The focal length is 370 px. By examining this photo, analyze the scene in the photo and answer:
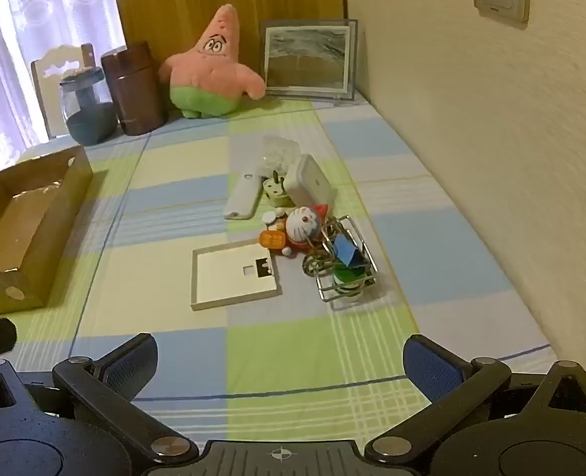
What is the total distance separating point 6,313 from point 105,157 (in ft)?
1.33

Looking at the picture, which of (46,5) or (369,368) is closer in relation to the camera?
(369,368)

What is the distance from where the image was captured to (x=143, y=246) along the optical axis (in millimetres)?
453

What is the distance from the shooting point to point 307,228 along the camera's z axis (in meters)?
0.39

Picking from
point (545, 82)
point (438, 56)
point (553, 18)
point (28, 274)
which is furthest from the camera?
point (438, 56)

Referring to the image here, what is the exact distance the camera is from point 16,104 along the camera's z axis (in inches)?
55.34

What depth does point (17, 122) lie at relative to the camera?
4.801ft

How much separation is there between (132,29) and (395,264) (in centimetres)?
73.8

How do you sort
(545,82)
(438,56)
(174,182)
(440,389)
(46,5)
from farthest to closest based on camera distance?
(46,5) > (174,182) > (438,56) > (545,82) > (440,389)

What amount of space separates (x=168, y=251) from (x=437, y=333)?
31.4 centimetres

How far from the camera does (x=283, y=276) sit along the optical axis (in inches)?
15.31

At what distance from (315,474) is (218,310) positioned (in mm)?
324

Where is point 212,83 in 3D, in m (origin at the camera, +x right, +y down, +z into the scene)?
(-0.155, -0.303, 0.683)

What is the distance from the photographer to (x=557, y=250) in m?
0.27

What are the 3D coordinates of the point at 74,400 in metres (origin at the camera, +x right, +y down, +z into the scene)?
(-0.048, 0.036, 0.068)

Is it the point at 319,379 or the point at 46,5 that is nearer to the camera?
the point at 319,379

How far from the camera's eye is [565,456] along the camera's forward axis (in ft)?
0.14

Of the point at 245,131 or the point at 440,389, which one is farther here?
the point at 245,131

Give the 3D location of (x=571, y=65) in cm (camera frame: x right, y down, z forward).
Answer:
(21.3, -13.2, 20.8)

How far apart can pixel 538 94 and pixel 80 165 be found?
65.3cm

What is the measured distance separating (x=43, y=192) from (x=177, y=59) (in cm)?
38.6

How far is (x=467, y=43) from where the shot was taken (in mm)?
347

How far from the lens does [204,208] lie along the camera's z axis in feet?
1.65
